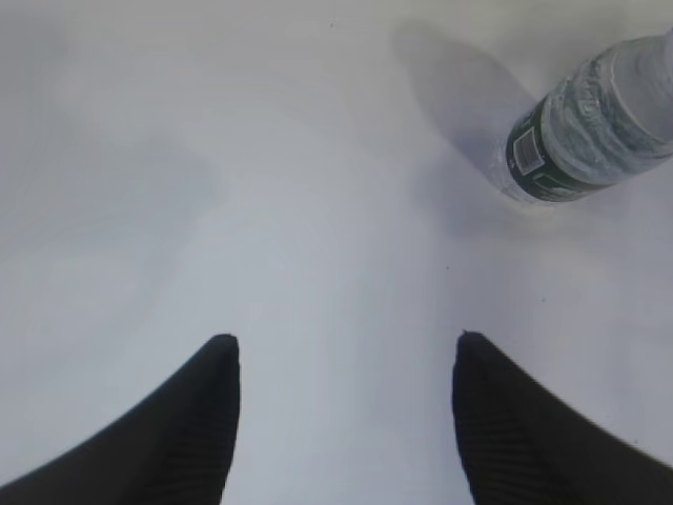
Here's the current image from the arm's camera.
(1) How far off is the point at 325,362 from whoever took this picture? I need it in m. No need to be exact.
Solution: It's roughly 0.33 m from the lens.
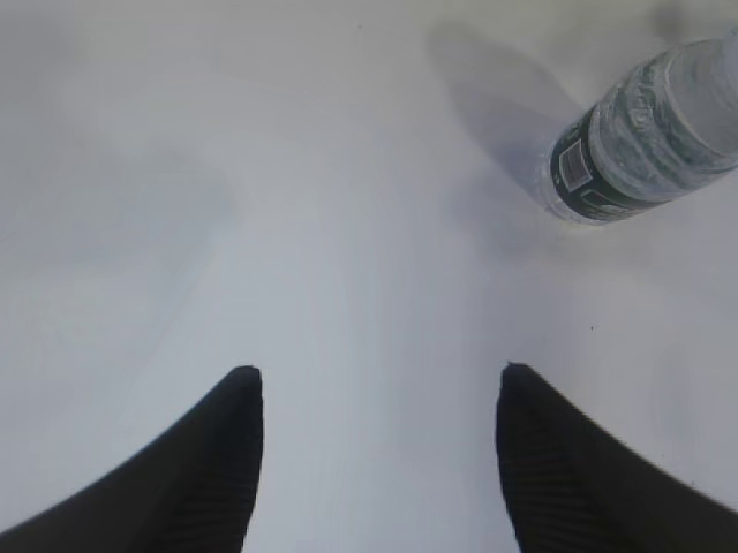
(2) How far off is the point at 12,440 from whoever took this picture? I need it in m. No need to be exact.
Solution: It's roughly 0.32 m from the lens.
